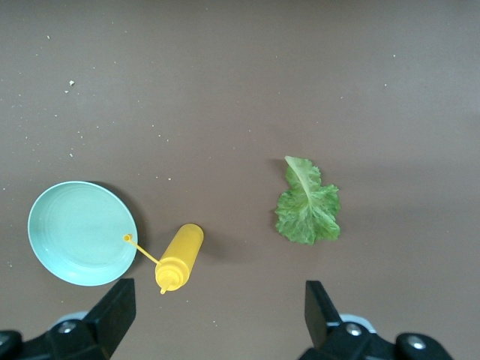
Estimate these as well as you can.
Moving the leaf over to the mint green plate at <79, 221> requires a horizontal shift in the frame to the left.
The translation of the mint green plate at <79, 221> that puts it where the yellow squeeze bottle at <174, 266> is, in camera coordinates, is 21.0cm to the right, 4.0cm down and 14.5cm back.
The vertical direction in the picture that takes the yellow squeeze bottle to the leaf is up.
